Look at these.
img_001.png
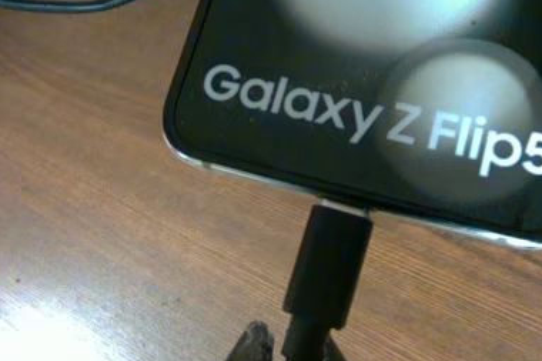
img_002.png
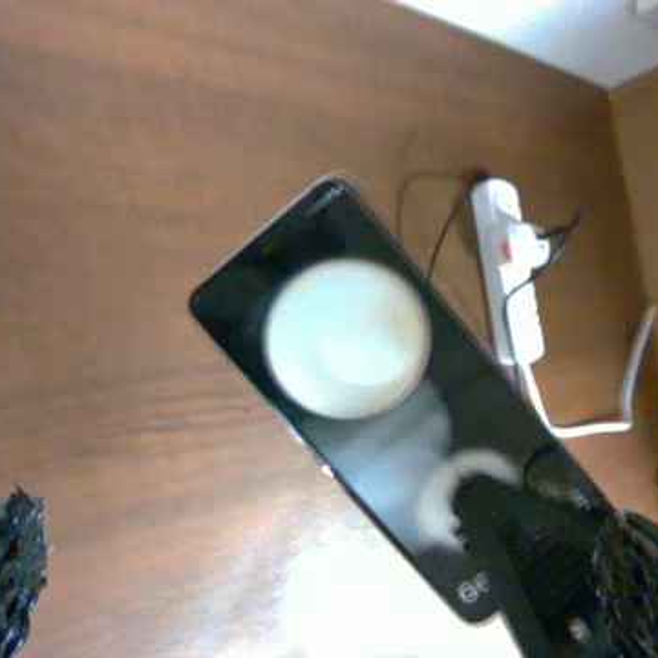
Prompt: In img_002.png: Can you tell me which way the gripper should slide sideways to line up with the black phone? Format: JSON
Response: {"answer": "right"}

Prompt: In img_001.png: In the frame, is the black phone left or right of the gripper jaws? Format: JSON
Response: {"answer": "right"}

